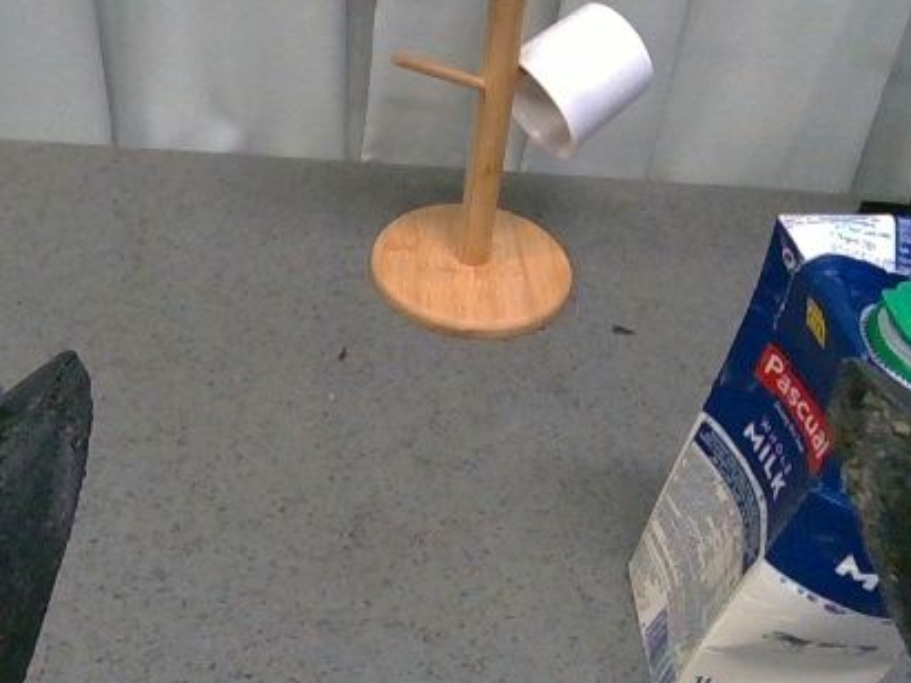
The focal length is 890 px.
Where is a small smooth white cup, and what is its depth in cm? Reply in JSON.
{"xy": [586, 67], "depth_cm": 49.5}
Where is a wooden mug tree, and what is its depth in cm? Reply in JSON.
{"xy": [468, 267], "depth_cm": 56.9}
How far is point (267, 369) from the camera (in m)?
0.500
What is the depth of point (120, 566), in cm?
39.1
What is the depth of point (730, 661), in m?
0.319
